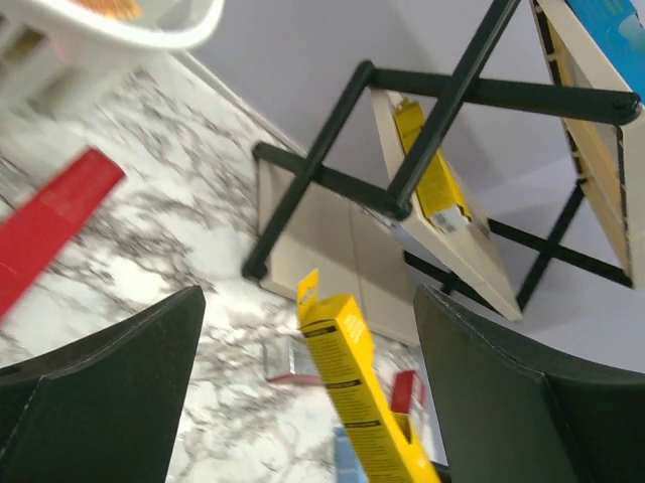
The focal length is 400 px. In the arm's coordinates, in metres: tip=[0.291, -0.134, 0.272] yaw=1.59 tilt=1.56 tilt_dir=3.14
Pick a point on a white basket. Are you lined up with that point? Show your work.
White basket: pixel (66, 54)
Where the gripper would land if lowered straight down: (25, 414)
Error right in the image ≈ -0.106 m (measured parallel to the ground, though from here the point appears right of the landing spot)
Error up in the image ≈ 0.193 m
Image right, in the arm's axes = (cos(yaw), sin(yaw)) = (cos(1.59), sin(1.59)) = (-0.019, 1.000)
Image up, in the arm's axes = (-sin(yaw), cos(yaw)) = (-1.000, -0.019)
Move = error right * image right + error up * image up = -0.106 * (-0.019, 1.000) + 0.193 * (-1.000, -0.019) = (-0.191, -0.110) m
New position = tip + move = (0.291, -0.134) + (-0.191, -0.110) = (0.100, -0.244) m
Distance to move = sqrt((-0.191)^2 + (-0.110)^2) = 0.220 m
Lined up (within 0.02 m)? 0.220 >= 0.02, so no
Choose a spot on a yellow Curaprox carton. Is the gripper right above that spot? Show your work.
Yellow Curaprox carton: pixel (386, 443)
Where the gripper would land if lowered straight down: (25, 414)
Error right in the image ≈ 0.142 m
Error up in the image ≈ -0.022 m
Image right, in the arm's axes = (cos(yaw), sin(yaw)) = (cos(1.59), sin(1.59)) = (-0.019, 1.000)
Image up, in the arm's axes = (-sin(yaw), cos(yaw)) = (-1.000, -0.019)
Move = error right * image right + error up * image up = 0.142 * (-0.019, 1.000) + (-0.022) * (-1.000, -0.019) = (0.019, 0.142) m
New position = tip + move = (0.291, -0.134) + (0.019, 0.142) = (0.310, 0.008) m
Distance to move = sqrt(0.019^2 + 0.142^2) = 0.143 m
Lined up (within 0.02 m)? 0.143 >= 0.02, so no
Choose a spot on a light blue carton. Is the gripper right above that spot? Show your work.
Light blue carton: pixel (610, 20)
Where the gripper would land if lowered straight down: (25, 414)
Error right in the image ≈ 0.192 m
Error up in the image ≈ 0.318 m
Image right, in the arm's axes = (cos(yaw), sin(yaw)) = (cos(1.59), sin(1.59)) = (-0.019, 1.000)
Image up, in the arm's axes = (-sin(yaw), cos(yaw)) = (-1.000, -0.019)
Move = error right * image right + error up * image up = 0.192 * (-0.019, 1.000) + 0.318 * (-1.000, -0.019) = (-0.322, 0.186) m
New position = tip + move = (0.291, -0.134) + (-0.322, 0.186) = (-0.031, 0.052) m
Distance to move = sqrt((-0.322)^2 + 0.186^2) = 0.372 m
Lined up (within 0.02 m)? 0.372 >= 0.02, so no
